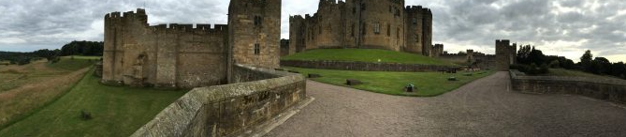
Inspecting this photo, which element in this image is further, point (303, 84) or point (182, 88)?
point (182, 88)

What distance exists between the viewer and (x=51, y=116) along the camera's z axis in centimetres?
2524

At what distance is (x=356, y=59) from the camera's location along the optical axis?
42.2 m

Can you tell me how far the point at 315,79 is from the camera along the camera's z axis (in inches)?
941

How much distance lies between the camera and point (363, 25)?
5351 centimetres

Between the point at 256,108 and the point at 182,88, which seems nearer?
the point at 256,108

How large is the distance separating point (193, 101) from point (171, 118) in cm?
93

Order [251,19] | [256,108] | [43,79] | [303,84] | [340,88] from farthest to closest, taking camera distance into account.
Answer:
[43,79] → [251,19] → [340,88] → [303,84] → [256,108]

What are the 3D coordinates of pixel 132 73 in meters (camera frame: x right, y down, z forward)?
(-15.44, 0.44, 31.42)

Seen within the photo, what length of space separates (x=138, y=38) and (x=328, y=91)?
72.0 feet

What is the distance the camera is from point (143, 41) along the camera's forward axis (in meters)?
31.0

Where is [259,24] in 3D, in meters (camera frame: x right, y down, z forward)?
(-3.85, -3.14, 26.62)

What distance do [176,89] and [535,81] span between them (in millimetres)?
25072

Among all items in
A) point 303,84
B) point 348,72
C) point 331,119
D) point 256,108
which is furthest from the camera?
point 348,72

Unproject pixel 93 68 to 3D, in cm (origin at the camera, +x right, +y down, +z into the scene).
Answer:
(-2998, -7, 5004)

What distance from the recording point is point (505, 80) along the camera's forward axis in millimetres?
27668

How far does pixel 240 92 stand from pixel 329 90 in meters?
9.80

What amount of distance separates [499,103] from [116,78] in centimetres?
3170

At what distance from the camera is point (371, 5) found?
52544 millimetres

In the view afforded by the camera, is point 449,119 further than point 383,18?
No

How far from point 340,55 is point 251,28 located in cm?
2136

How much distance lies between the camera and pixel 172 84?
30.2m

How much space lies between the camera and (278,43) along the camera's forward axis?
90.4 ft
